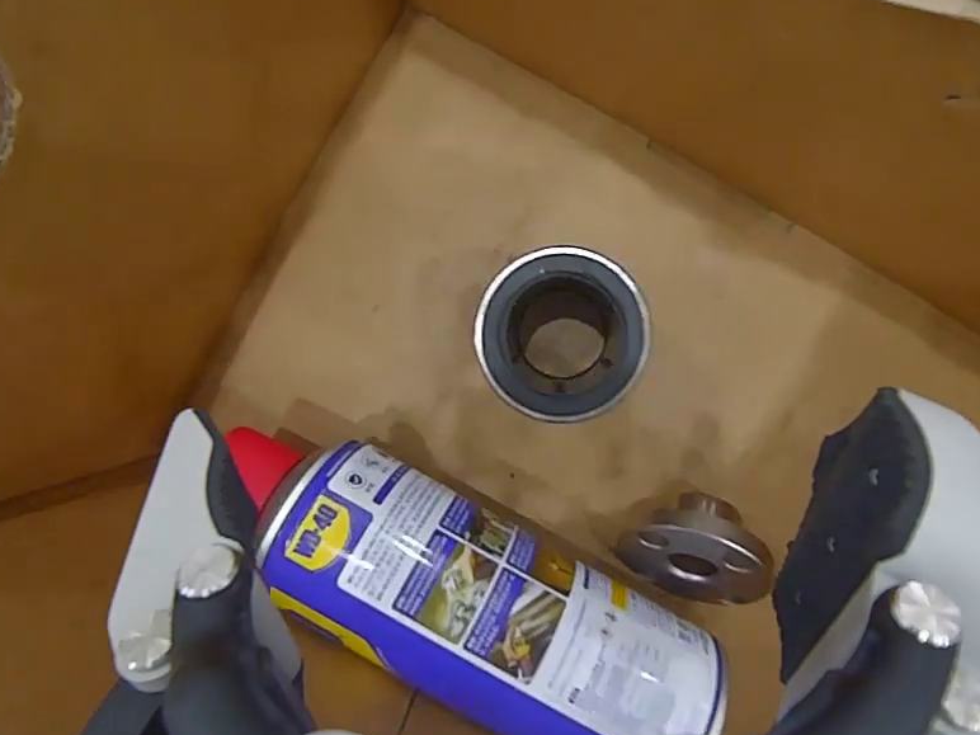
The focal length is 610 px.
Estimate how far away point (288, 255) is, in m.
0.249
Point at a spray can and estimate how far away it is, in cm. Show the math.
Location: (489, 617)
Edge pixels: (414, 686), (512, 517)
Size in pixels = sqrt((512 - 414)**2 + (686 - 517)**2) = 195 px
True size ~ 6.3 cm
Distance from the camera = focal length * true size / size in pixels = 610 * 6.3 / 195 = 19.7 cm
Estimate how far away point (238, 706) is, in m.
0.069
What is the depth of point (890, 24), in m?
0.110
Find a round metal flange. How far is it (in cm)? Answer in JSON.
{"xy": [692, 547], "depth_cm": 21.2}
